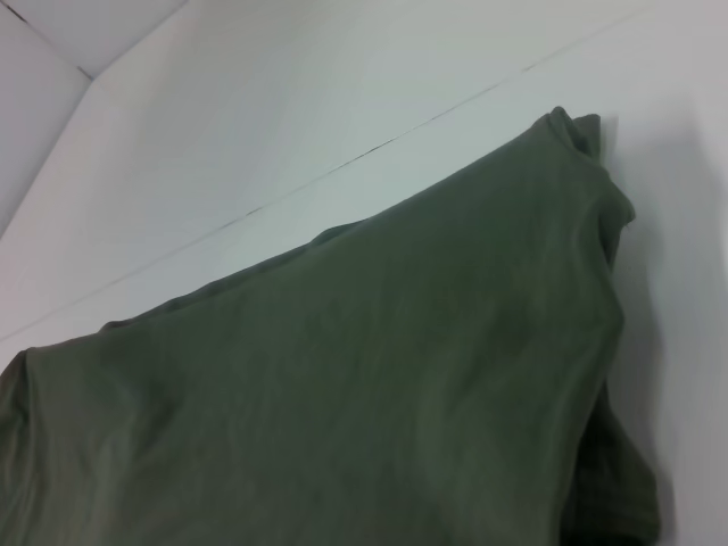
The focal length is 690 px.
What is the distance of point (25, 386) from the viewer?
533mm

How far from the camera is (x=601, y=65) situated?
355 mm

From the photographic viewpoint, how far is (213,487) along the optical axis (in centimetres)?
34.6

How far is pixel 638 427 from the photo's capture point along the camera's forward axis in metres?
0.232

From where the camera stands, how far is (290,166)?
521 mm

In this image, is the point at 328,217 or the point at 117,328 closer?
the point at 328,217

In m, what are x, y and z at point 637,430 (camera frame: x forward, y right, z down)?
(0.232, 0.089, 0.051)

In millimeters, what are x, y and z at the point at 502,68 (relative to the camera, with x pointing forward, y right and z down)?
(412, 78, -124)

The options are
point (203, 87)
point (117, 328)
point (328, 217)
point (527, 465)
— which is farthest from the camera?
point (203, 87)

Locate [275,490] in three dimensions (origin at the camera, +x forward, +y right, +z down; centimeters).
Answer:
(31.6, -4.3, 9.8)

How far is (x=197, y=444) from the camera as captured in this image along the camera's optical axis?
1.223 feet

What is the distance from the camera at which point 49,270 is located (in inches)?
29.92

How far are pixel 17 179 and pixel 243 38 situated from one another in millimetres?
473

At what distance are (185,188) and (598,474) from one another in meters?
0.499

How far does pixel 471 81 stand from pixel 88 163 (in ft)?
2.133

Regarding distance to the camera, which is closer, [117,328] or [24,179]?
[117,328]

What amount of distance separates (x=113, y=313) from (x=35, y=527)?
0.190 meters

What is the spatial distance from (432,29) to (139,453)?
0.347 m

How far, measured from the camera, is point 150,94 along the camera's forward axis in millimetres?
901

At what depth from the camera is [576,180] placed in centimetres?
29.0

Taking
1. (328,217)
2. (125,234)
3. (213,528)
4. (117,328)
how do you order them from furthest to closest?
(125,234)
(117,328)
(328,217)
(213,528)

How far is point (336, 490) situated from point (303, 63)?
1.448 ft
